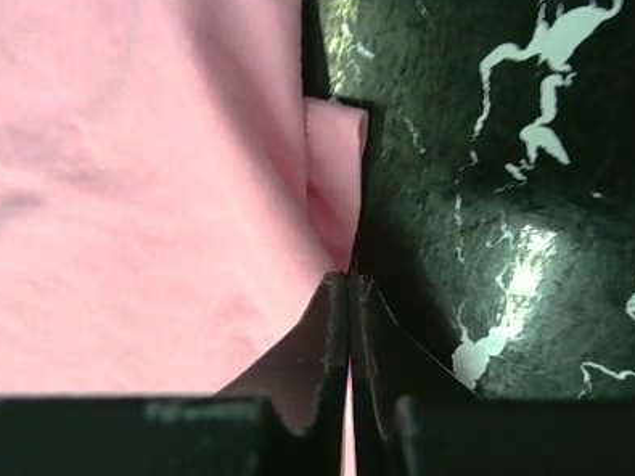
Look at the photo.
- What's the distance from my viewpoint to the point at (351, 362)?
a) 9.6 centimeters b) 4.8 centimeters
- a
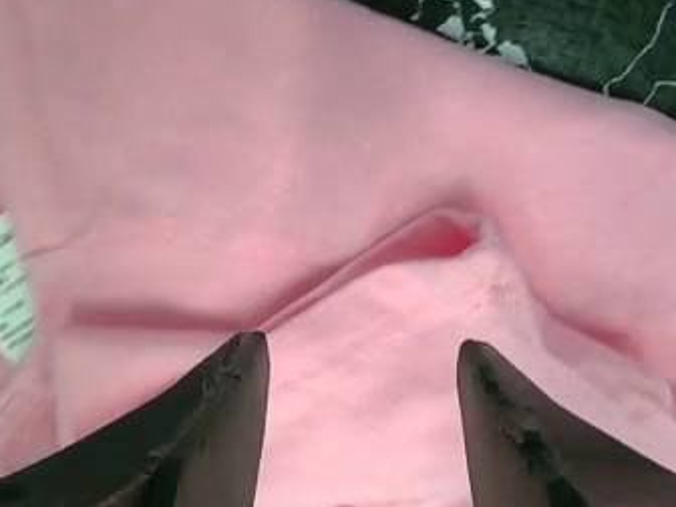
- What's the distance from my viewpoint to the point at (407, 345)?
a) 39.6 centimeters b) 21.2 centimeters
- b
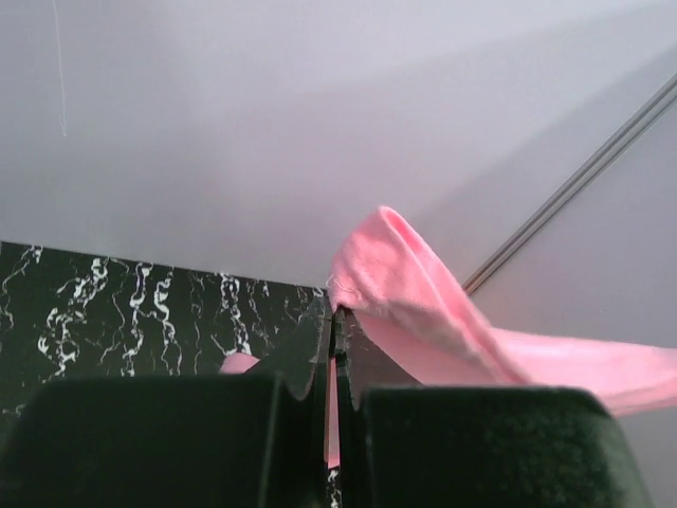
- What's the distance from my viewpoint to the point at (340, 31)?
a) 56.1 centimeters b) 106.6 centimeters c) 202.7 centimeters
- a
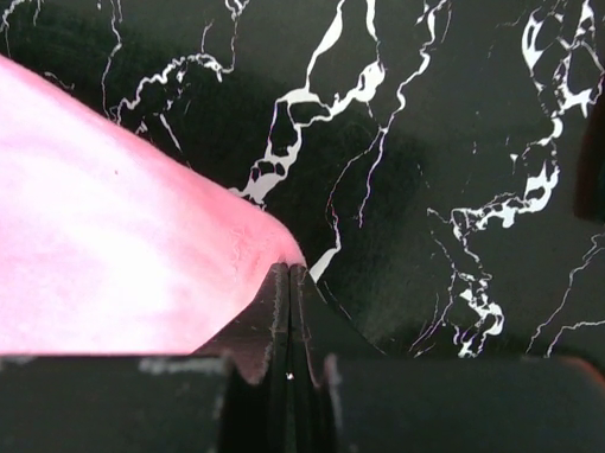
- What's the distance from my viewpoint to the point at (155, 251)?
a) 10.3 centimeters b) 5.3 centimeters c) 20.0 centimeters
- c
